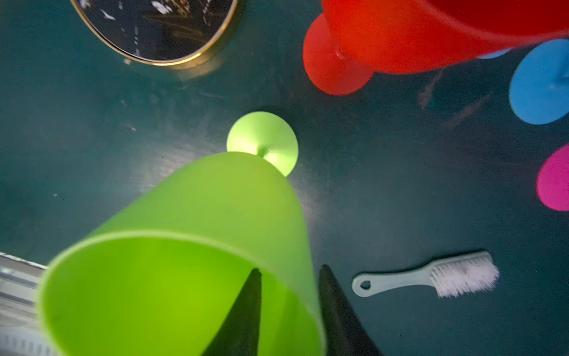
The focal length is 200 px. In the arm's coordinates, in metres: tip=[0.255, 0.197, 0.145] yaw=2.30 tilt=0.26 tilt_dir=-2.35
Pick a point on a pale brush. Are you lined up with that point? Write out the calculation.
Pale brush: at (431, 277)
Going straight down, the gripper lands at: (285, 184)
Error right in the picture ≈ 0.177 m
Error up in the picture ≈ -0.108 m
Picture right, in the arm's axes = (cos(yaw), sin(yaw)) = (cos(2.30), sin(2.30)) = (-0.666, 0.746)
Picture up, in the arm's axes = (-sin(yaw), cos(yaw)) = (-0.746, -0.666)
Move = error right × picture right + error up × picture up = 0.177 × (-0.666, 0.746) + (-0.108) × (-0.746, -0.666) = (-0.037, 0.204) m
New position = tip + move = (0.255, 0.197) + (-0.037, 0.204) = (0.218, 0.401) m
Distance to move = √((-0.037)² + 0.204²) = 0.207 m
Lined up (within 0.02 m)? 0.207 ≥ 0.02, so no
